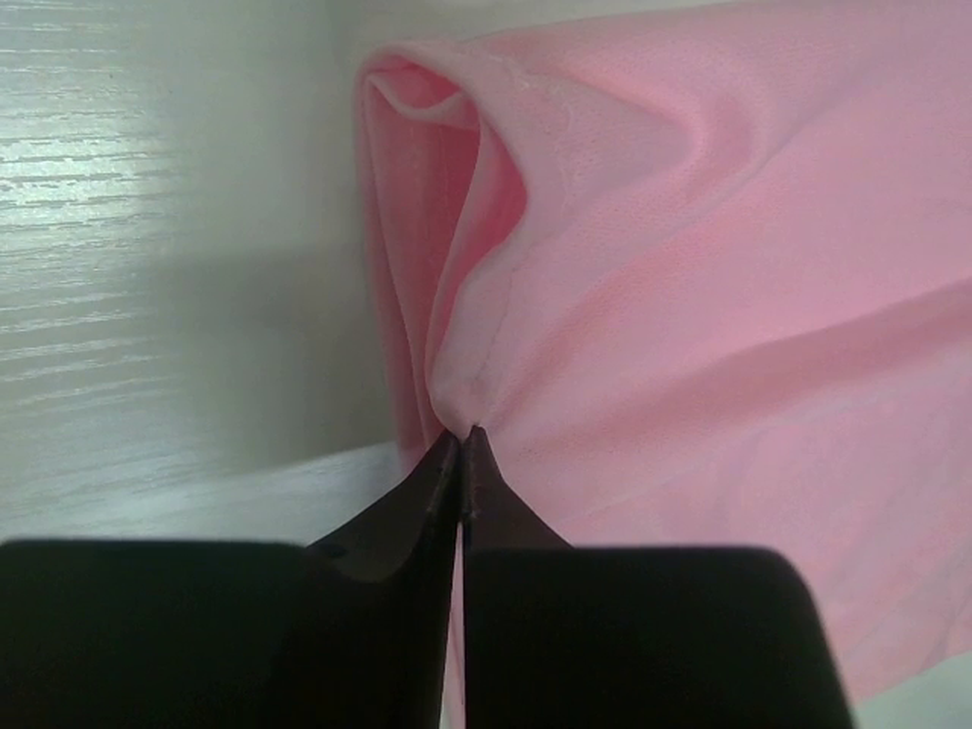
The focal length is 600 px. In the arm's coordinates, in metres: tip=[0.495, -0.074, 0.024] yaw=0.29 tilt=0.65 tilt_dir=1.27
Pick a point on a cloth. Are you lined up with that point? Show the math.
Cloth: pixel (670, 236)
Going straight down, the gripper lands at: (455, 428)
Gap right in the picture ≈ 0.065 m
Gap up in the picture ≈ 0.045 m
Picture right, in the arm's axes = (cos(yaw), sin(yaw)) = (cos(0.29), sin(0.29)) = (0.958, 0.286)
Picture up, in the arm's axes = (-sin(yaw), cos(yaw)) = (-0.286, 0.958)
Move = gap right × picture right + gap up × picture up = 0.065 × (0.958, 0.286) + 0.045 × (-0.286, 0.958) = (0.049, 0.062) m
Goal = tip + move = (0.495, -0.074) + (0.049, 0.062) = (0.544, -0.012) m
Length of the move = √(0.049² + 0.062²) = 0.079 m
Lined up (within 0.02 m)? 0.079 ≥ 0.02, so no
